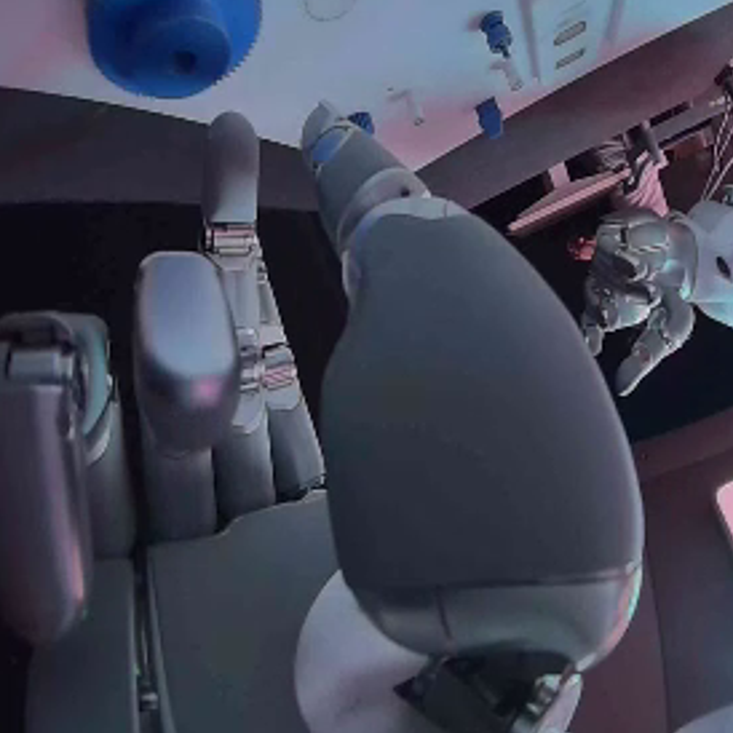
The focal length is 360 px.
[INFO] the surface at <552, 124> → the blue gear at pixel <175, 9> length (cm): 43
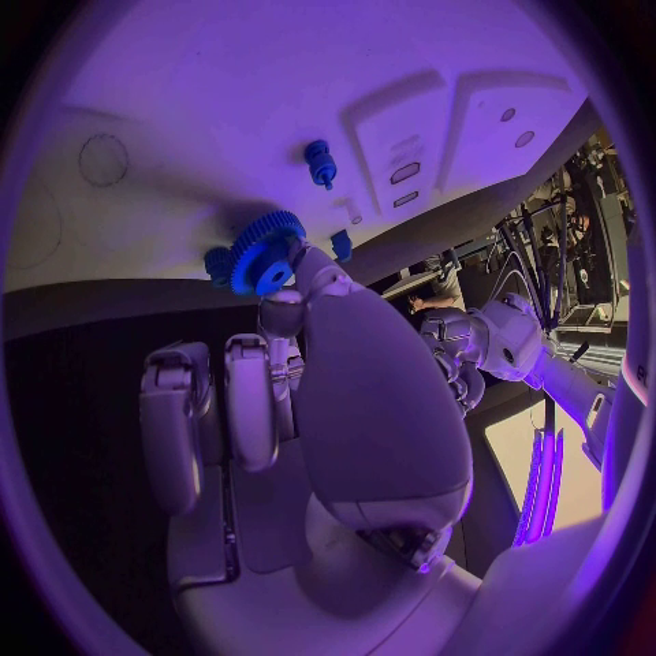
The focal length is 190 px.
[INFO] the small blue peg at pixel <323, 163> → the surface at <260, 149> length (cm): 3
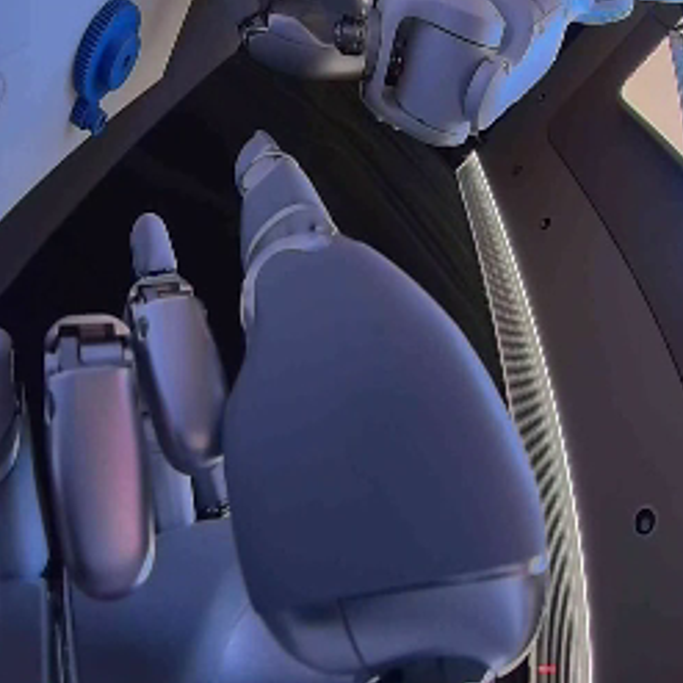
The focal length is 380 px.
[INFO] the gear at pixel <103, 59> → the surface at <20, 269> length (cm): 17
